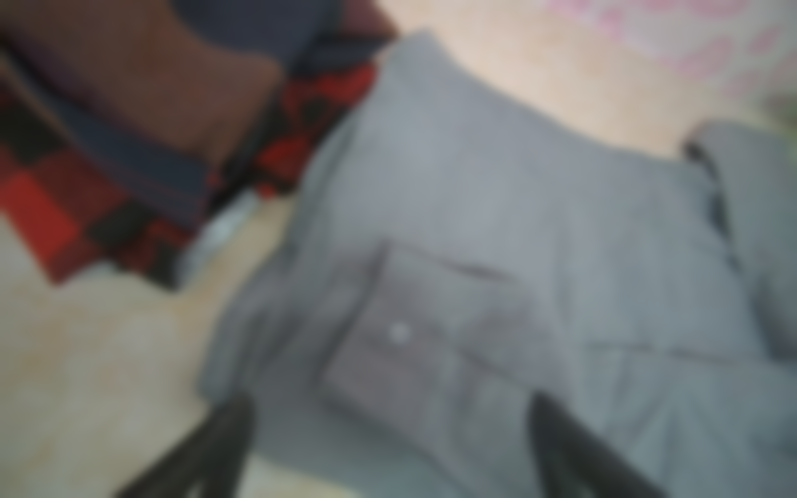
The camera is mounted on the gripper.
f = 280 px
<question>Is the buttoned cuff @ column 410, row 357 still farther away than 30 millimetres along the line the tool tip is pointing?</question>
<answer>yes</answer>
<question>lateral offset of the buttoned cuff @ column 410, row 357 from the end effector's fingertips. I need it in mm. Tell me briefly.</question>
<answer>Best guess: 15 millimetres to the right.</answer>
